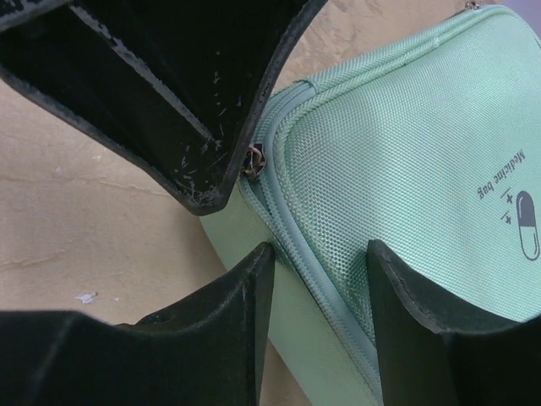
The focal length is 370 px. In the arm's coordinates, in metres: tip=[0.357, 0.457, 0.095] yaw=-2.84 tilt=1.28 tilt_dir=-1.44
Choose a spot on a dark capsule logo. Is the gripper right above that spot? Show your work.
Dark capsule logo: pixel (524, 200)
Spot straight below the gripper: (319, 246)
Error right in the image ≈ 0.127 m
Error up in the image ≈ 0.039 m
Image right, in the arm's axes = (cos(yaw), sin(yaw)) = (cos(-2.84), sin(-2.84)) = (-0.955, -0.297)
Image up, in the arm's axes = (-sin(yaw), cos(yaw)) = (0.297, -0.955)
Move = error right × image right + error up × image up = 0.127 × (-0.955, -0.297) + 0.039 × (0.297, -0.955) = (-0.110, -0.075) m
Goal = tip + move = (0.357, 0.457) + (-0.110, -0.075) = (0.247, 0.382) m
Length of the move = √((-0.110)² + (-0.075)²) = 0.133 m
Lined up (within 0.02 m)? 0.133 ≥ 0.02, so no
